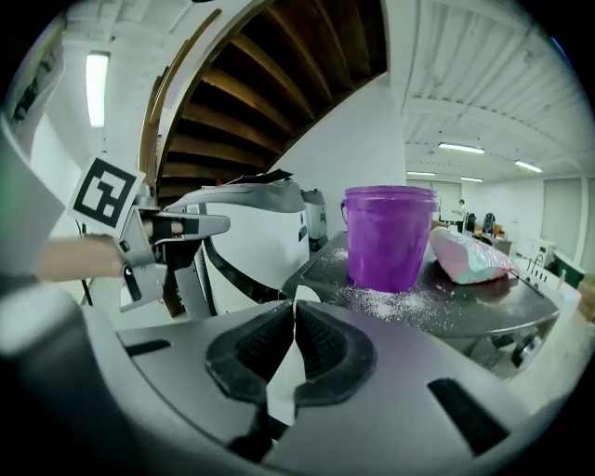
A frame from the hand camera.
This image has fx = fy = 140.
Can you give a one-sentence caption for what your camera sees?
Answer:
A gripper faces a table with a purple bucket, a soft bag and scattered white bits, with a wooden staircase behind.
Which of these two is further from the camera: the spot at pixel 266,112, the spot at pixel 345,258?
Answer:
The spot at pixel 266,112.
Is the distance from the camera to the purple bucket at 390,237 greater than the distance to the spot at pixel 340,138?
Answer:
No.
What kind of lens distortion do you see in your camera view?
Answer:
Fisheye, with dark rounded corners
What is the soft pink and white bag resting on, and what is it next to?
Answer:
On the table, next to the purple bucket
